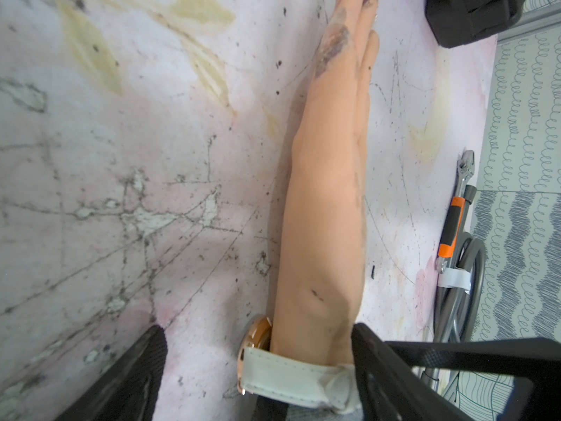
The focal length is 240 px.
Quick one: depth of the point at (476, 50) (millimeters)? That's 408 mm.
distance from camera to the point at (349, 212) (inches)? 4.3 in, roughly.
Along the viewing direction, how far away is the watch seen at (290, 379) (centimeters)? It's roughly 10.3 cm from the lens.
